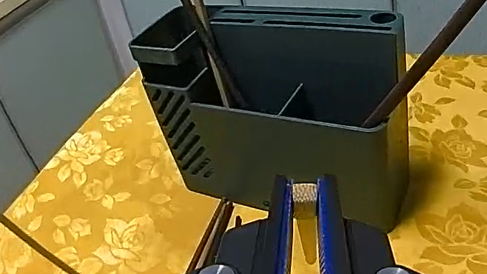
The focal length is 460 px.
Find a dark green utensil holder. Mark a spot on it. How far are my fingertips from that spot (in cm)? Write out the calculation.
Where the fingertips would meet: at (308, 205), depth ≈ 12.9 cm
Dark green utensil holder: at (310, 72), depth ≈ 34.5 cm
Forward = object depth - fingertip depth = 34.5 - 12.9 = 21.6 cm
Right of the fingertips ≈ 0.3 cm
Down from the fingertips ≈ -4.2 cm
Straight-line distance = sqrt(forward^2 + right^2 + down^2) = sqrt(21.6^2 + 0.3^2 + (-4.2)^2) = 22.0 cm
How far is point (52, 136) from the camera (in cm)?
102.6
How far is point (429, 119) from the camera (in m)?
0.470
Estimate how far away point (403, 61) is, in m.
0.318
